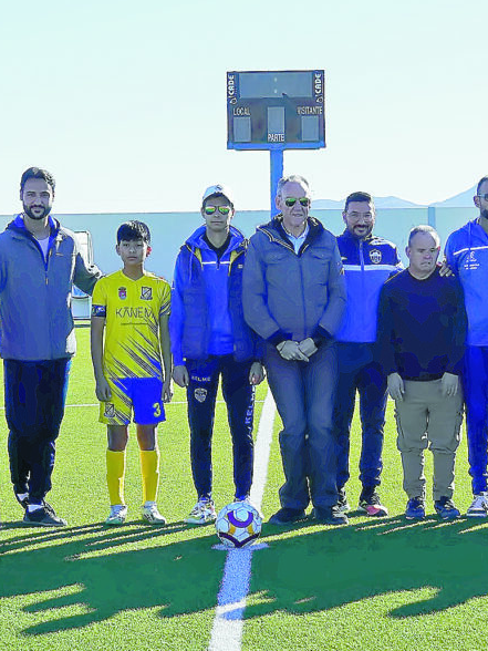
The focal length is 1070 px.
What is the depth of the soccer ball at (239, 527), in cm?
523.0
